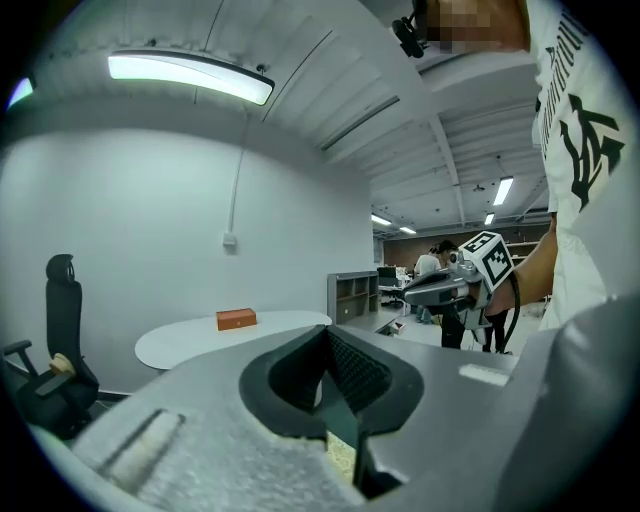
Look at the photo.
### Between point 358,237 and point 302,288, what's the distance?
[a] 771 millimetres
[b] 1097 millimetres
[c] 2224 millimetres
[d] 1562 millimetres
[b] 1097 millimetres

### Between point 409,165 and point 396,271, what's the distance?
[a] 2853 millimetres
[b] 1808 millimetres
[a] 2853 millimetres

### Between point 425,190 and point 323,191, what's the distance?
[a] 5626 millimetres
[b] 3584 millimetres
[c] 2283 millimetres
[c] 2283 millimetres

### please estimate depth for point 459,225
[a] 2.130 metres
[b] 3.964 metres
[b] 3.964 metres

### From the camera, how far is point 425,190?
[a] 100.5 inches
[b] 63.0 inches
[a] 100.5 inches

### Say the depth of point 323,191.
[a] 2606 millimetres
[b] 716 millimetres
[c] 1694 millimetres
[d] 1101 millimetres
[c] 1694 millimetres

